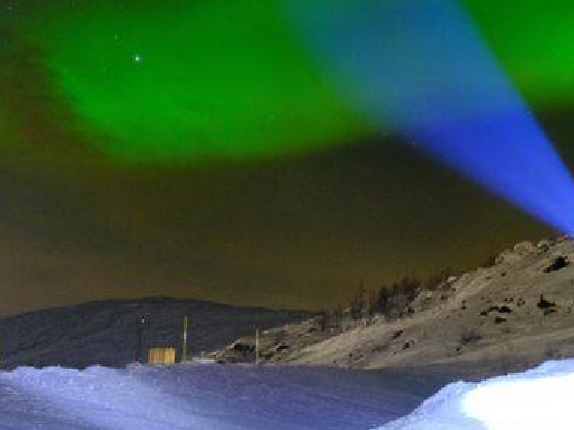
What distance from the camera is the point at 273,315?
6009 centimetres

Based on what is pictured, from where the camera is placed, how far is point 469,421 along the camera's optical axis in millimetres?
7471

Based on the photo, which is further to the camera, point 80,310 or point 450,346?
point 80,310

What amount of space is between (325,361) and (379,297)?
865 cm

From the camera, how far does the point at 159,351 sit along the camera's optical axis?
74.1 ft

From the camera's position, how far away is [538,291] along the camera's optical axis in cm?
2261

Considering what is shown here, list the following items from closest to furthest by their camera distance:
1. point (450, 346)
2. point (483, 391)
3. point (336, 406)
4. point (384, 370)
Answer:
point (483, 391) < point (336, 406) < point (384, 370) < point (450, 346)

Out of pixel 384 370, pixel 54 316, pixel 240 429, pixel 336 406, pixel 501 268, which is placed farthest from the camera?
pixel 54 316

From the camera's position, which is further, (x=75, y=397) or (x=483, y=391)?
(x=75, y=397)

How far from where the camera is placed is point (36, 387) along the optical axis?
11.7m

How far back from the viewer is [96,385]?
1220 cm

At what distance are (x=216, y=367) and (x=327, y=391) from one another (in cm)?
182

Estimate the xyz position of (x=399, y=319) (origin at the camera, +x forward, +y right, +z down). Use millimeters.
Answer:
(27499, 3497, 3255)

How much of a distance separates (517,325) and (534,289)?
2.74m

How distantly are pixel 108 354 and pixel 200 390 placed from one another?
34.8m

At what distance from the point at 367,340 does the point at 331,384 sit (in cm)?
1058

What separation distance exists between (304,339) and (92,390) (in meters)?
19.1

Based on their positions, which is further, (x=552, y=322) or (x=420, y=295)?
(x=420, y=295)

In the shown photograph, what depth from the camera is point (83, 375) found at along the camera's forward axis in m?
12.5

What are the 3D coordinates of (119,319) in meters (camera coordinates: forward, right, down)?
(64.86, -11.81, 7.42)

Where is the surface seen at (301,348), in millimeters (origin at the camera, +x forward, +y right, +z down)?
(28998, 511, 4308)

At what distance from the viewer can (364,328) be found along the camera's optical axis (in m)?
28.0

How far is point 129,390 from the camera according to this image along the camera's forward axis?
12.3 m
